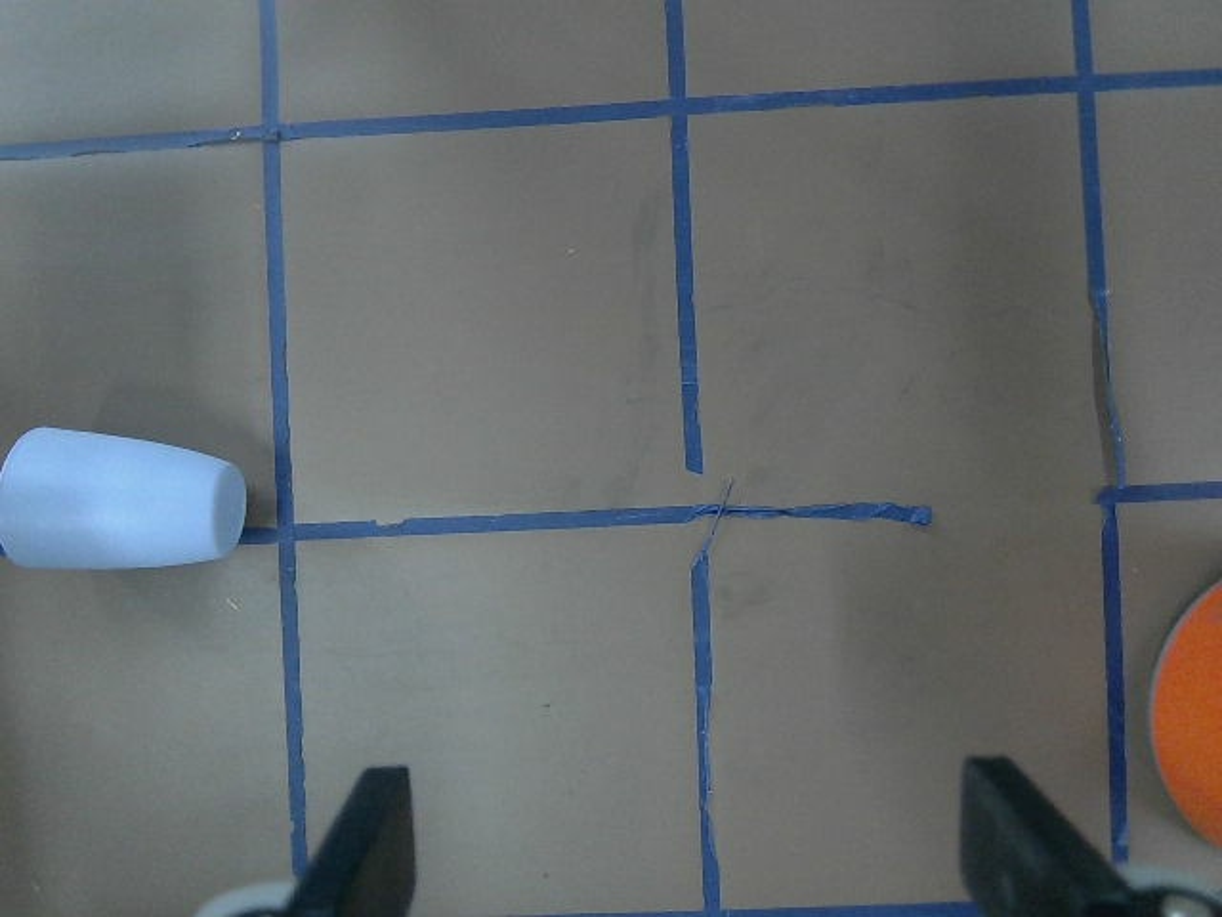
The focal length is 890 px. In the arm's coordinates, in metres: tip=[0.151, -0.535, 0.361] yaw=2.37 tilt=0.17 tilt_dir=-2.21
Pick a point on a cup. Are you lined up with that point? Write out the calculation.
Cup: at (90, 501)
Spot straight below the gripper: (657, 596)
Error right in the picture ≈ -0.291 m
Error up in the picture ≈ 0.063 m
Picture right, in the arm's axes = (cos(yaw), sin(yaw)) = (cos(2.37), sin(2.37)) = (-0.717, 0.697)
Picture up, in the arm's axes = (-sin(yaw), cos(yaw)) = (-0.697, -0.717)
Move = error right · picture right + error up · picture up = -0.291 · (-0.717, 0.697) + 0.063 · (-0.697, -0.717) = (0.165, -0.248) m
Target = tip + move = (0.151, -0.535) + (0.165, -0.248) = (0.316, -0.783) m
Distance to move = √(0.165² + (-0.248)²) = 0.298 m
Lined up (within 0.02 m)? 0.298 ≥ 0.02, so no
